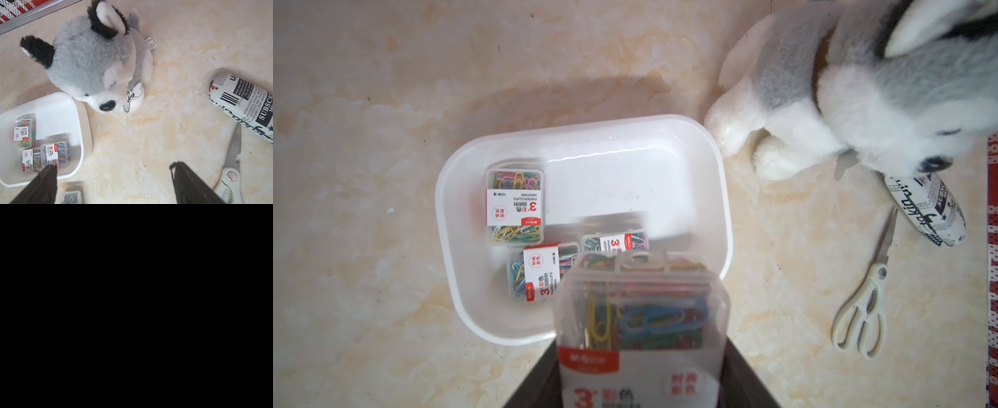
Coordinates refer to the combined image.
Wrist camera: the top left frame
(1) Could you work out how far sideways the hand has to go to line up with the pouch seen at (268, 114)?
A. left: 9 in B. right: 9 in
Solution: B.
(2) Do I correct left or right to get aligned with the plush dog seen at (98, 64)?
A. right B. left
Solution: B.
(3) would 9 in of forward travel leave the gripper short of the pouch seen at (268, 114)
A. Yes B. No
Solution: B.
